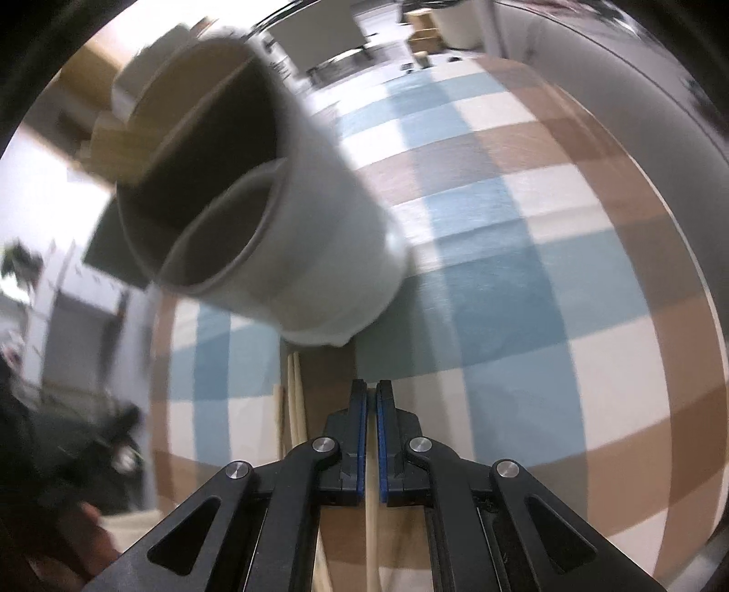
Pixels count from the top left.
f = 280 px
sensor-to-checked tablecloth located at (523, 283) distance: 5.7in
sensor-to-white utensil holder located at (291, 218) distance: 3.4in
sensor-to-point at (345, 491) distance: 2.7in
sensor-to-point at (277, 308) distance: 4.8in
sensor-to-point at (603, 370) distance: 4.4in
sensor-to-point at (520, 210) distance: 6.2in
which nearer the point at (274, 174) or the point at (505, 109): The point at (274, 174)
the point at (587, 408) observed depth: 4.4in
